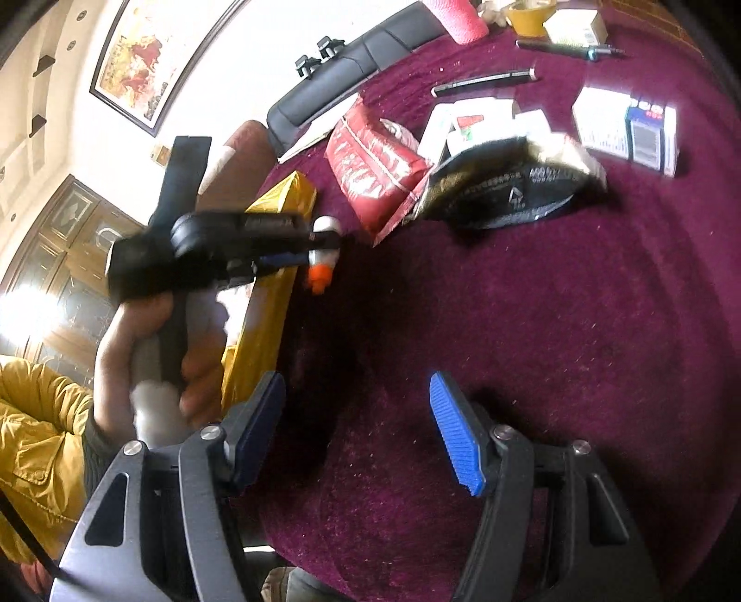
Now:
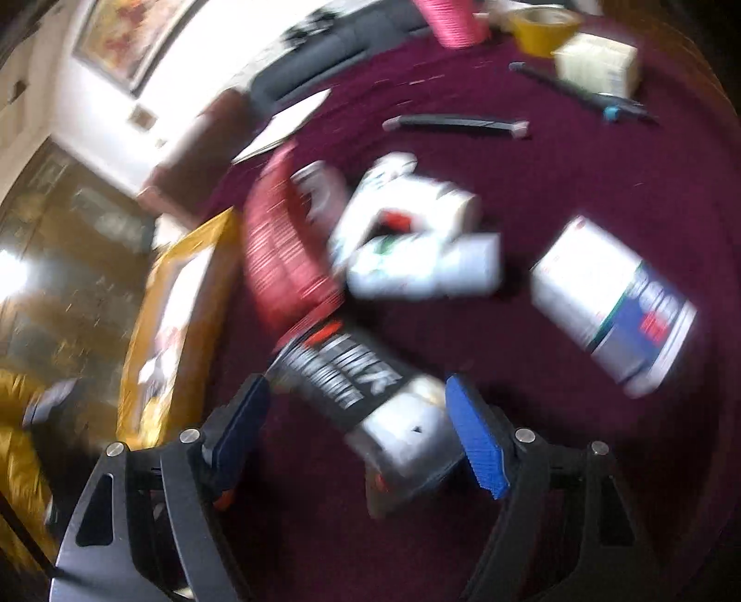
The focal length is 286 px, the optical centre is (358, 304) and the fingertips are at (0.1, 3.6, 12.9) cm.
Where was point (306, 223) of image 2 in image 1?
[393, 140]
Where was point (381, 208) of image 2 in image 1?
[456, 117]
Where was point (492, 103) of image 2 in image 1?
[506, 64]
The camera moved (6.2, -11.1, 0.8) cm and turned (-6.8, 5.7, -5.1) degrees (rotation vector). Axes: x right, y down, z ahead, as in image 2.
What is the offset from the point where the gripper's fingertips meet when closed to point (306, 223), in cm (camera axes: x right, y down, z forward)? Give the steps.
Match in image 1: (393, 140)
Lens distortion: too large to triangulate
Estimated depth: about 20.2 cm
Right of the camera: about -3.9 cm
Down from the camera: about -5.9 cm
Offset = (right, down, depth) - fingertips = (-3.9, -5.9, 20.2) - (0.1, 3.6, 12.9) = (-4.0, -9.5, 7.3) cm
Would the fingertips close on that exact spot? no
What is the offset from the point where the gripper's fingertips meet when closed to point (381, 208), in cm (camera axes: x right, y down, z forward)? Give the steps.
Match in image 1: (456, 117)
Lens distortion: too large to triangulate
Estimated depth: about 17.3 cm
Right of the camera: about 1.4 cm
Down from the camera: about -6.1 cm
Offset = (right, down, depth) - fingertips = (1.4, -6.1, 17.3) - (0.1, 3.6, 12.9) = (1.3, -9.7, 4.4) cm
Would the fingertips close on that exact spot? no
